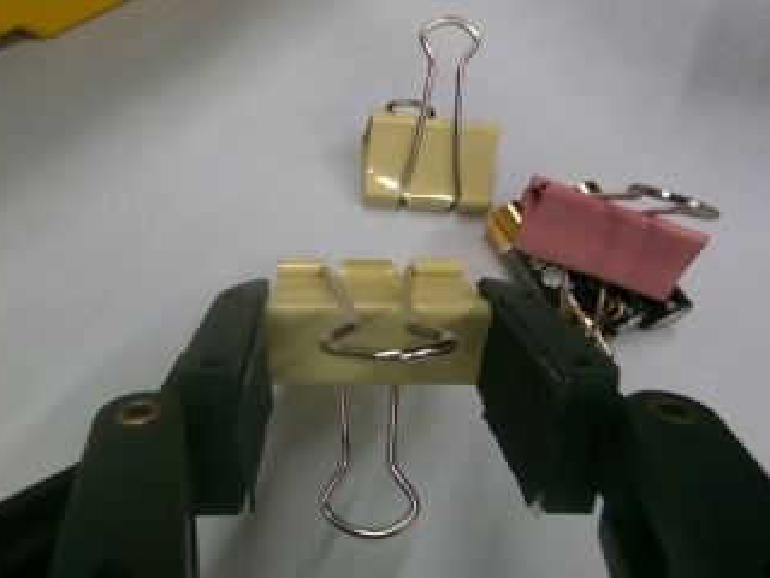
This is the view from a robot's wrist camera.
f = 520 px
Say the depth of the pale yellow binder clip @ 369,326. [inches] Estimated at 3.6in.
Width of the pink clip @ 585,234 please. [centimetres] roughly 2.0cm
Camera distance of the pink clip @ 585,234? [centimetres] Roughly 13.5cm from the viewpoint.
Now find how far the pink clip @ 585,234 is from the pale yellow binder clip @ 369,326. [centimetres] Straight line: 7.6cm.
